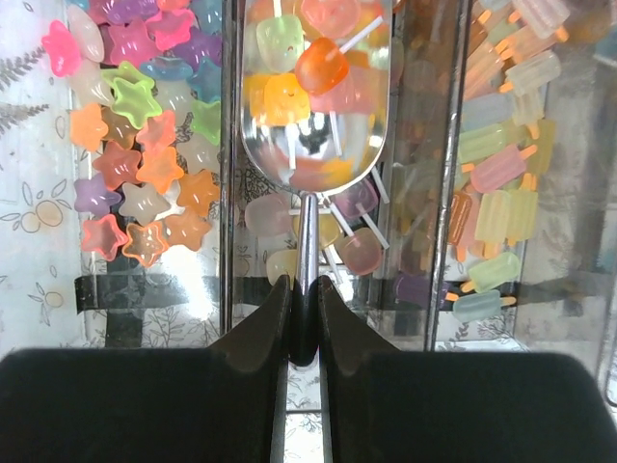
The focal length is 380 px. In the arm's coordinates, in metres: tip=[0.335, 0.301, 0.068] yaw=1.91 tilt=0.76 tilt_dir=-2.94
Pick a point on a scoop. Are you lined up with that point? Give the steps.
Scoop: pixel (287, 135)
Spot straight below the gripper: (305, 284)
Error right in the image ≈ -0.008 m
Error up in the image ≈ 0.055 m
Image right, in the arm's axes = (cos(yaw), sin(yaw)) = (cos(1.91), sin(1.91)) = (-0.333, 0.943)
Image up, in the arm's axes = (-sin(yaw), cos(yaw)) = (-0.943, -0.333)
Move = error right × image right + error up × image up = -0.008 × (-0.333, 0.943) + 0.055 × (-0.943, -0.333) = (-0.049, -0.026) m
Target = tip + move = (0.335, 0.301) + (-0.049, -0.026) = (0.286, 0.275) m
Distance to move = √((-0.049)² + (-0.026)²) = 0.055 m
Lined up (within 0.02 m)? 0.055 ≥ 0.02, so no
